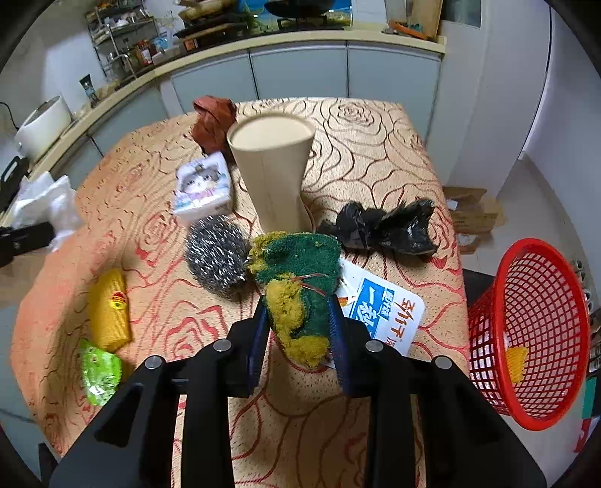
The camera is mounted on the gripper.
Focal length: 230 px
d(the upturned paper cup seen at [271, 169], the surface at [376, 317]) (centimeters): 11
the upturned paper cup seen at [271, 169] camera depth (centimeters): 12
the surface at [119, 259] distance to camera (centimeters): 19
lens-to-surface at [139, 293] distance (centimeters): 17
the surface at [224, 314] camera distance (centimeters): 15
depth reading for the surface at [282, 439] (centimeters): 10
